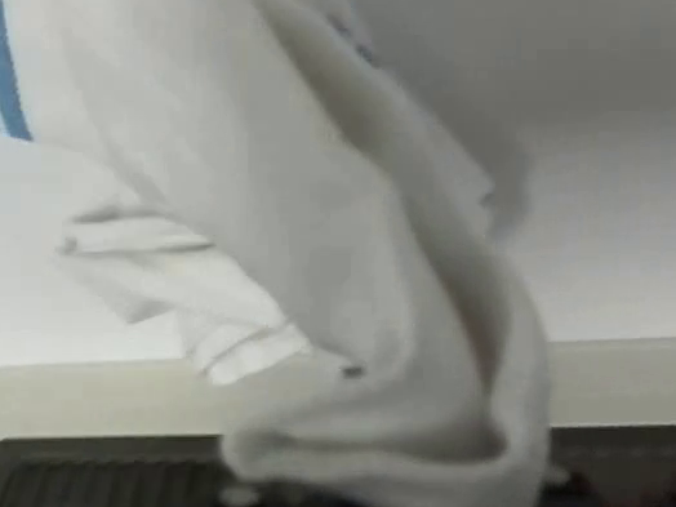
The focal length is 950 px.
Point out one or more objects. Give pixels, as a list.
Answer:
- towel (266, 160)

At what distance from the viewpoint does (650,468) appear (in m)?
0.367

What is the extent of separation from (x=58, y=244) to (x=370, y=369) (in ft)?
1.031

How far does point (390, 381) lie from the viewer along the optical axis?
12.7 cm

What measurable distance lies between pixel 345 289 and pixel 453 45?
8.85 inches

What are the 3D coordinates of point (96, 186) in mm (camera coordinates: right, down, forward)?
(-103, -29, 396)

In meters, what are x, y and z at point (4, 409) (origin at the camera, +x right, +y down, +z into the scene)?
(-0.165, 0.077, 0.451)

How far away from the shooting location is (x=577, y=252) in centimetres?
39.6

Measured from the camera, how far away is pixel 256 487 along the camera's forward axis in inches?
4.69

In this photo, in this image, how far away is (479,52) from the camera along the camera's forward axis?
1.132 feet

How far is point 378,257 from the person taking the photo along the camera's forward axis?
0.133 m

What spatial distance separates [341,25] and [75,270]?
17.4 centimetres

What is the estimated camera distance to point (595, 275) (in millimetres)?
402

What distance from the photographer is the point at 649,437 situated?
377 mm

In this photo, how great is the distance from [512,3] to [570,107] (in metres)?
0.046
